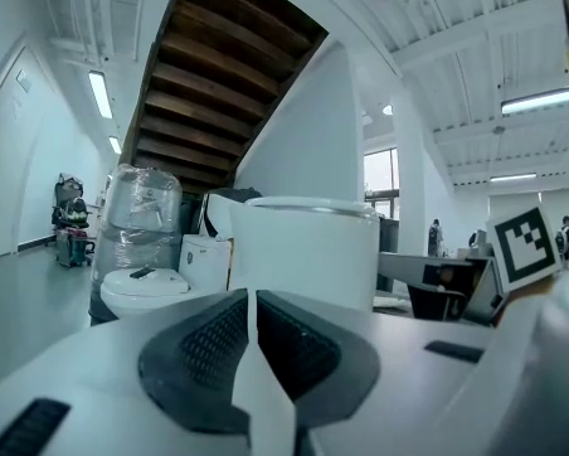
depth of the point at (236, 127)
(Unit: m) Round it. 1.82 m
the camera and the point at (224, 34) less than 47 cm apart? no
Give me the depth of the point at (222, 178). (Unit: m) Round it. 2.46 m
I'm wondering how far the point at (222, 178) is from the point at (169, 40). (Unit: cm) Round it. 177 cm
